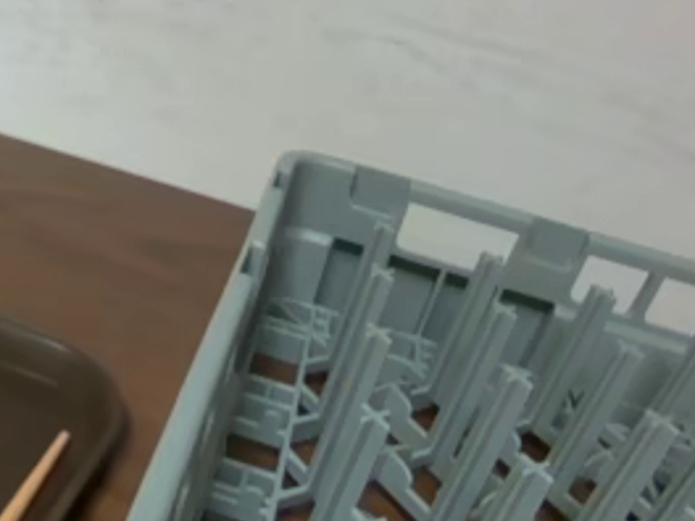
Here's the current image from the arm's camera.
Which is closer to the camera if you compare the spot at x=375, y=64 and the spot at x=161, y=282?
spot at x=161, y=282

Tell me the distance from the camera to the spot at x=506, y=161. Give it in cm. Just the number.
60

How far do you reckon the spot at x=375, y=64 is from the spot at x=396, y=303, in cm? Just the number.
18

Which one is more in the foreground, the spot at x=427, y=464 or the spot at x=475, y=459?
spot at x=475, y=459

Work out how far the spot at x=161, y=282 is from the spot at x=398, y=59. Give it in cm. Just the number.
22

